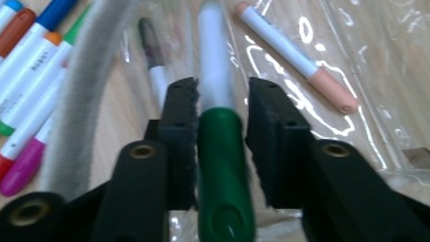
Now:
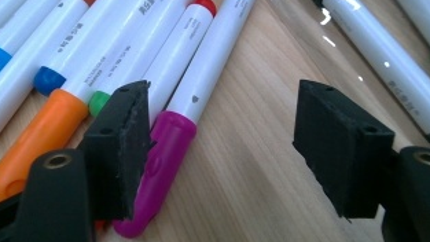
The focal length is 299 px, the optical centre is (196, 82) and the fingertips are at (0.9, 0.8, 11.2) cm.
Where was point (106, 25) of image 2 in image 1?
[10, 77]
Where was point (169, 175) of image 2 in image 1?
[28, 172]
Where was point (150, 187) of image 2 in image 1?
[17, 177]
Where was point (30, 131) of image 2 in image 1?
out of view
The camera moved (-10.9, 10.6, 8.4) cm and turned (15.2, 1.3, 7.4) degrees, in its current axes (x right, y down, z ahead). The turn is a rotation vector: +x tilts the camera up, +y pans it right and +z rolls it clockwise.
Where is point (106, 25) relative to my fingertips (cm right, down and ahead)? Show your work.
Match in image 1: (10, 77)
Lens distortion: small
Without the rotation = (10, 77) rotated by (-15.2, -1.3, -7.4) degrees = (-2, 185)
Disparity in y = 185 - 25 = 160 px
Pixels from centre = 185 - 82 = 103 px
Depth = (focal length · move down - pixels from centre · move ahead) / disparity = (299 · 10.6 - 103 · 8.4) / 160 = (3169.4 - 865.2) / 160 = 2304.2 / 160 = 14.4 cm
Right of the camera = (x - centre x) · depth / focal length = (106 - 196) · 14.4 / 299 = -4.3 cm
Down from the camera = (y - centre y) · depth / focal length = (25 - 82) · 14.4 / 299 = -2.7 cm
From the fingertips = (right, down, depth) - fingertips = (-4.3, -2.7, 14.4) - (0.9, 0.8, 11.2) = (-5.2, -3.5, 3.2) cm
Between the fingers? no
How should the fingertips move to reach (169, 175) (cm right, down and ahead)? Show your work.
Match in image 1: (28, 172)
Lens distortion: small
Without the rotation = (28, 172) rotated by (-15.2, -1.3, -7.4) degrees = (15, 297)
Disparity in x = 15 - 169 = -154 px
Pixels from centre = 15 - 196 = -181 px
Depth = (focal length · move right - pixels from centre · move ahead) / disparity = (299 · (-10.9) - (-181) · 8.4) / (-154) = (-3259.1 - (-1520.4)) / (-154) = -1738.7 / (-154) = 11.3 cm
Right of the camera = (x - centre x) · depth / focal length = (169 - 196) · 11.3 / 299 = -1.0 cm
Down from the camera = (y - centre y) · depth / focal length = (175 - 82) · 11.3 / 299 = 3.5 cm
From the fingertips = (right, down, depth) - fingertips = (-1.0, 3.5, 11.3) - (0.9, 0.8, 11.2) = (-1.9, 2.7, 0.1) cm
Between the fingers? no
